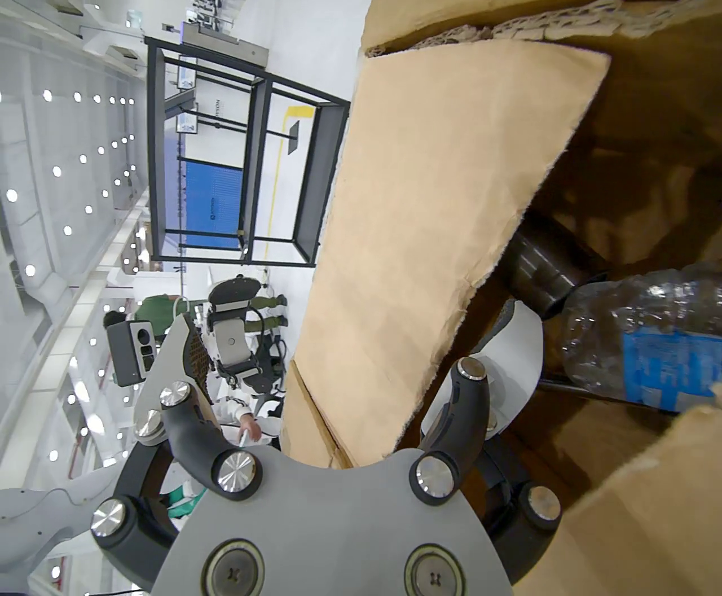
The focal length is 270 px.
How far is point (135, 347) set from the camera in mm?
276

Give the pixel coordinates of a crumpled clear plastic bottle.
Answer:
(637, 345)

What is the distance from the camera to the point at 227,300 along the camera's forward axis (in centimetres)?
31.9

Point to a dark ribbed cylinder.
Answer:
(545,271)

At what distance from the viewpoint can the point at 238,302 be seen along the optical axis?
0.328 meters
